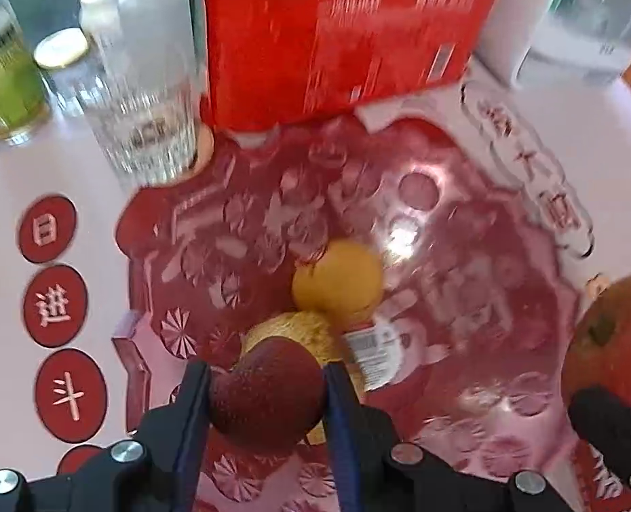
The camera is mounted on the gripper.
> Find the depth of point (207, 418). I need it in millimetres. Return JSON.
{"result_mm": 98}
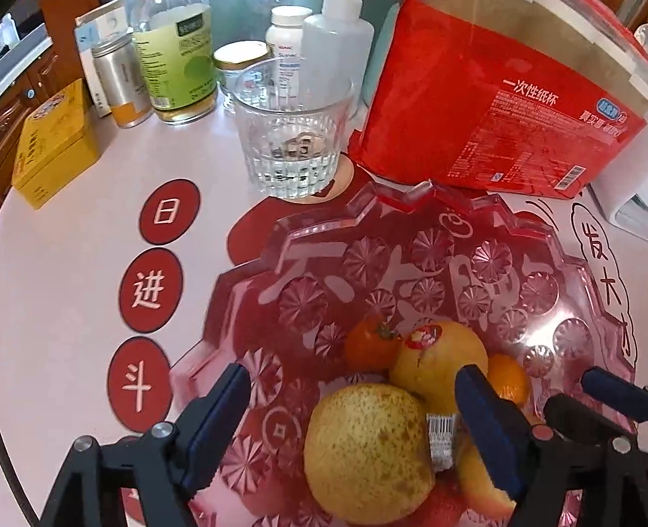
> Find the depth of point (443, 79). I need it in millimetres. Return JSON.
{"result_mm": 147}
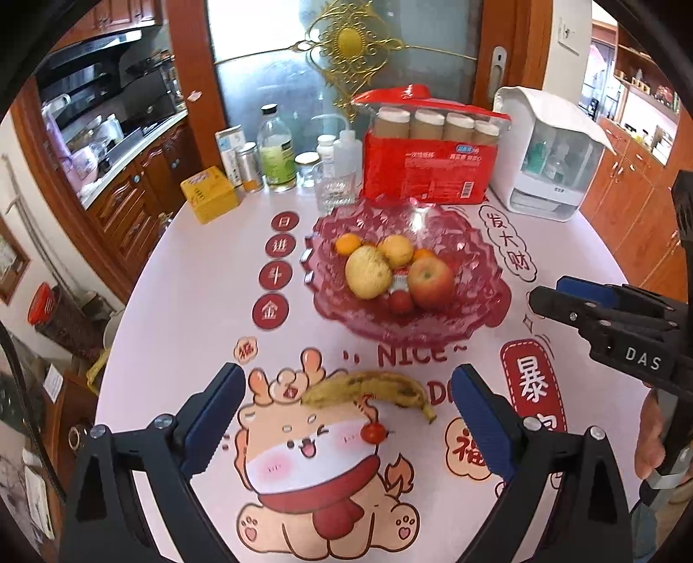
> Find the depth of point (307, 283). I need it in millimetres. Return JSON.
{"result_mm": 305}
